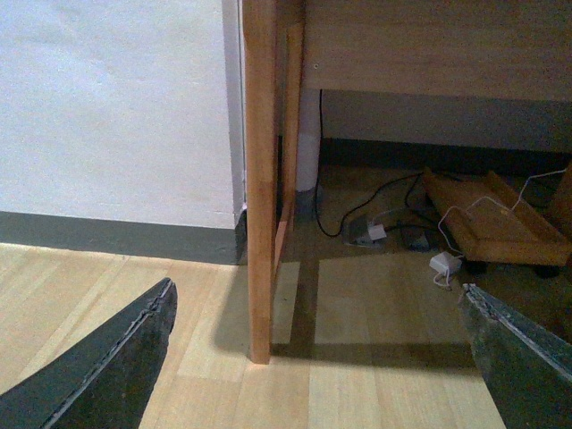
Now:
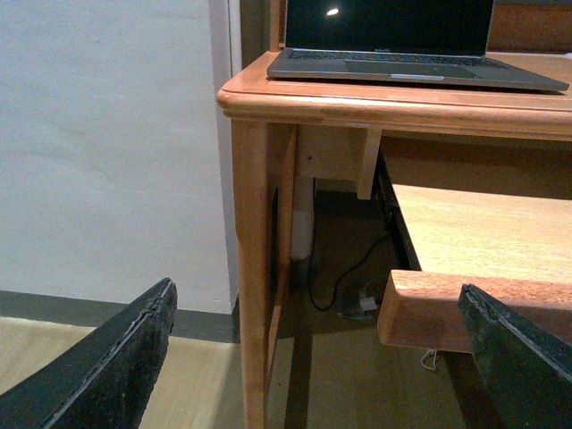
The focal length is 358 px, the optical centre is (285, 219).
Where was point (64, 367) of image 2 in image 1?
on the gripper
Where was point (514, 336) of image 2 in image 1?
on the gripper
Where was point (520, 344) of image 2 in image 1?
on the gripper
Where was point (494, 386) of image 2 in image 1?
on the gripper
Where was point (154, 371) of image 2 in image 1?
on the gripper
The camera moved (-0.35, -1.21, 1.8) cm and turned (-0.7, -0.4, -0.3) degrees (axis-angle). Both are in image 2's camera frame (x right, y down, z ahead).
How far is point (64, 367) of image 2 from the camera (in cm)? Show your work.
In image 1: it moves with the camera, so can't triangulate
Estimated depth: about 6.5 cm
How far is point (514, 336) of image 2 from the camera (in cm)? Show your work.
In image 1: it moves with the camera, so can't triangulate
Estimated depth: about 8.0 cm
